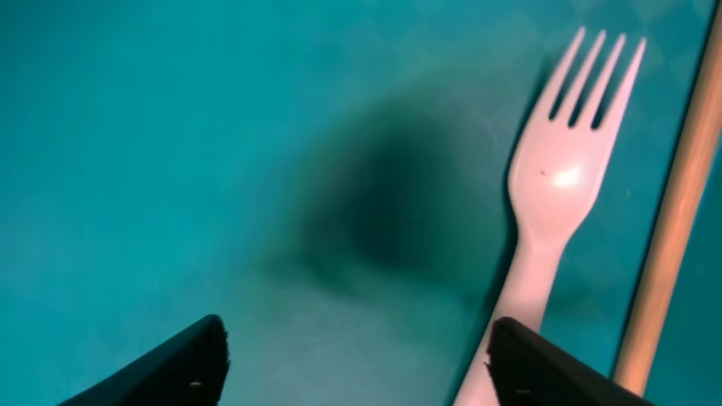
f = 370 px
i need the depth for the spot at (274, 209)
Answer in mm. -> roughly 126mm
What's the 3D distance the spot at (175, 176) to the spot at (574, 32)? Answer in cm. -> roughly 13.9cm
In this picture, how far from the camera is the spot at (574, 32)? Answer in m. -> roughly 0.107m
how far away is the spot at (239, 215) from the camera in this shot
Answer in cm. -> roughly 12.9cm
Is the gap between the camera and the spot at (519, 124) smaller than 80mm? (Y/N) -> N
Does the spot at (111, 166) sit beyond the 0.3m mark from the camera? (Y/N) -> N
